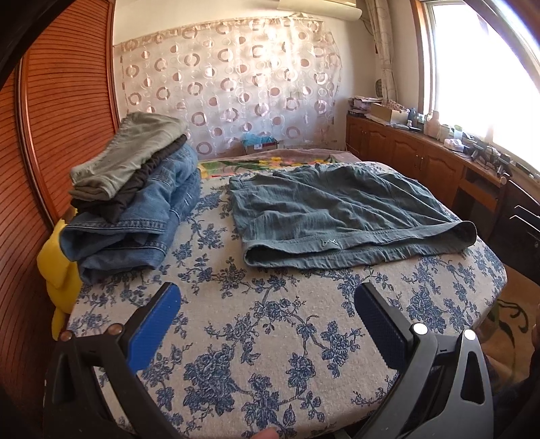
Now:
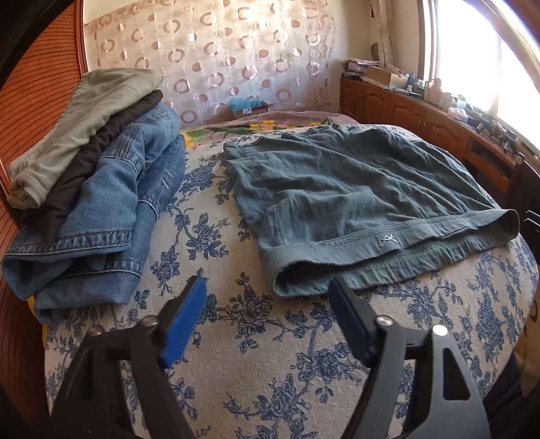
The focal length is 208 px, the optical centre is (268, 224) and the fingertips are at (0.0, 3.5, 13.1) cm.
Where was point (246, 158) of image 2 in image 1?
[243, 189]
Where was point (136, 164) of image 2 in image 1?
[171, 186]
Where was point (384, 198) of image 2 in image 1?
[336, 217]
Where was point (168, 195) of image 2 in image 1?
[187, 210]
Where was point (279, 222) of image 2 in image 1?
[256, 228]
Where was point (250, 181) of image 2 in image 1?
[244, 204]
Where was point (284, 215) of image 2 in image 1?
[260, 225]
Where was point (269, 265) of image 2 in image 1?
[243, 249]
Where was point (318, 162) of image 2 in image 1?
[293, 193]
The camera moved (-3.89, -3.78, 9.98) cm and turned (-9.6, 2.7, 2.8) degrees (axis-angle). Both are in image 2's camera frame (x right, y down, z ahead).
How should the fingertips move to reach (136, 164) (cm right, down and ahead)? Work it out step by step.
Match in image 1: (171, 186)
Lens distortion: too large to triangulate
Estimated depth ≈ 14.3 cm
Right of the camera ≈ -11.0 cm
Down from the camera ≈ -5.0 cm
From the fingertips = (right, down, depth) - fingertips = (-11.0, -5.0, 14.3) - (0.0, 3.5, 13.1) = (-11.0, -8.5, 1.2) cm
Between the fingers? no
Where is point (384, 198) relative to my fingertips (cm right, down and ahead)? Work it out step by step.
Match in image 1: (336, 217)
Lens distortion: too large to triangulate
Estimated depth ≈ 20.0 cm
Right of the camera ≈ 12.7 cm
Down from the camera ≈ -2.8 cm
From the fingertips = (right, down, depth) - fingertips = (12.7, -2.8, 20.0) - (0.0, 3.5, 13.1) = (12.7, -6.3, 6.9) cm
Between the fingers? no
